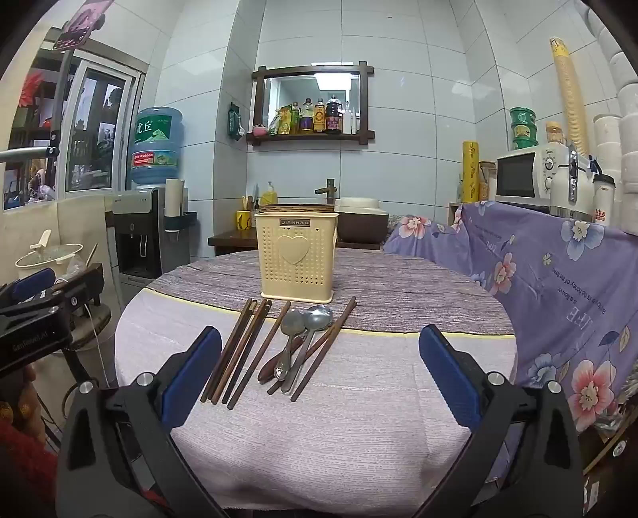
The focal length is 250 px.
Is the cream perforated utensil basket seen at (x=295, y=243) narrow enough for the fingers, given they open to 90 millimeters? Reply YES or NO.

NO

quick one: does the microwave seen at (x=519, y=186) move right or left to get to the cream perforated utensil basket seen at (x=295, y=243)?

left

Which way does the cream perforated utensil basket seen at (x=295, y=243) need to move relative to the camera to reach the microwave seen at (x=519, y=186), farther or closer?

farther

